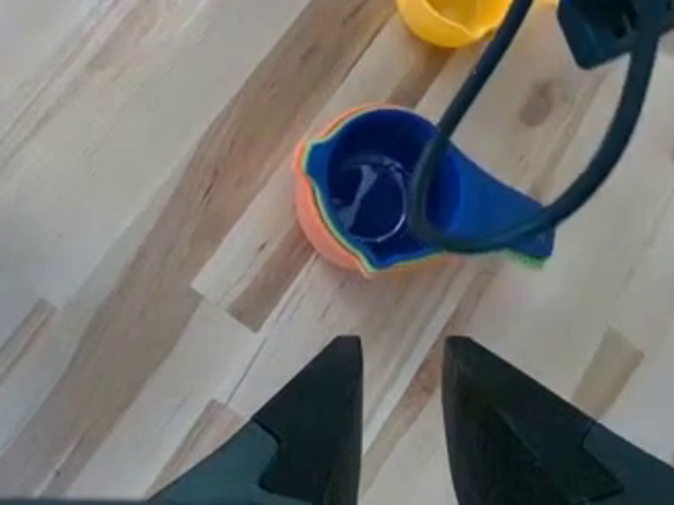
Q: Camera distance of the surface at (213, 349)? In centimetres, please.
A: 35.7
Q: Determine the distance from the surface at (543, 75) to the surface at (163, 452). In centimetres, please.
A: 32.6
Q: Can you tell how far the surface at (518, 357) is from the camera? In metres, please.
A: 0.403
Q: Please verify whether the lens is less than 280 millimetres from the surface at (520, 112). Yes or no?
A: No
